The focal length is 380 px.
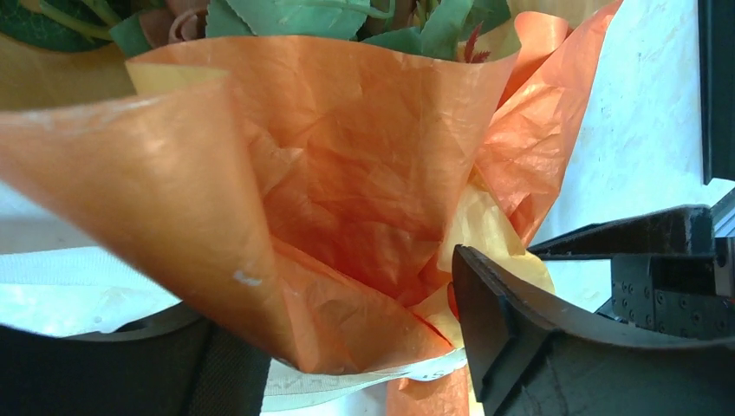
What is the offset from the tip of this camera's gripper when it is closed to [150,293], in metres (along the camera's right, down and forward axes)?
(-0.093, 0.016, 0.006)

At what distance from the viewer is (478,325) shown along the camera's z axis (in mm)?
111

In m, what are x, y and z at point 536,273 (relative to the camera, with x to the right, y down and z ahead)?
(0.066, 0.026, 0.150)

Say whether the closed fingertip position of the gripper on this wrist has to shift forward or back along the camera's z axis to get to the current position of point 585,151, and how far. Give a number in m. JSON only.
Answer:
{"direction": "forward", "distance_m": 0.137}

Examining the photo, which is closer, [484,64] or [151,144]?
[151,144]

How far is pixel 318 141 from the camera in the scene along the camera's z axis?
114mm

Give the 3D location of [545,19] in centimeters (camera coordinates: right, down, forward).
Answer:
(5.8, -6.3, 12.5)

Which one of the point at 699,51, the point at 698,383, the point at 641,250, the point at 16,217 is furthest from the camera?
the point at 699,51

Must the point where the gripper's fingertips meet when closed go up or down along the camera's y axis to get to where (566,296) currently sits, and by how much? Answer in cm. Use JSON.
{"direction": "down", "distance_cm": 6.3}

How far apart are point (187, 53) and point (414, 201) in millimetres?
73

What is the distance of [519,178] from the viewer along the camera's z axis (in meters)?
0.167

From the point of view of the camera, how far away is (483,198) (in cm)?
14.4

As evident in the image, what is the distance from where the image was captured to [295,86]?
10.4 centimetres

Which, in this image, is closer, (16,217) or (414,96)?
(414,96)

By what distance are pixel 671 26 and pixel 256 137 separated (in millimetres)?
349

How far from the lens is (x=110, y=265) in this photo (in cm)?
14.4

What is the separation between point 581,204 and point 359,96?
268 mm

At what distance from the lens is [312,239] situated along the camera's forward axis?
12.6 centimetres

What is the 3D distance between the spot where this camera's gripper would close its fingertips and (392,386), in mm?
103

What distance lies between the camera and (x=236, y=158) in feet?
0.192

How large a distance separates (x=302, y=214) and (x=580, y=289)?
33.0 centimetres

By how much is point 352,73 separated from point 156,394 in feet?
0.279

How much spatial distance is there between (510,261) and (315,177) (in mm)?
84

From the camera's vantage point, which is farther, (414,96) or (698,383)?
(414,96)

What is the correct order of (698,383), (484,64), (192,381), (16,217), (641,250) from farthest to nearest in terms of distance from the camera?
(641,250)
(16,217)
(484,64)
(192,381)
(698,383)

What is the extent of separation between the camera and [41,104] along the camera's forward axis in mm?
121

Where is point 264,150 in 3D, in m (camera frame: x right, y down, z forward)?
(-0.032, -0.017, 0.109)
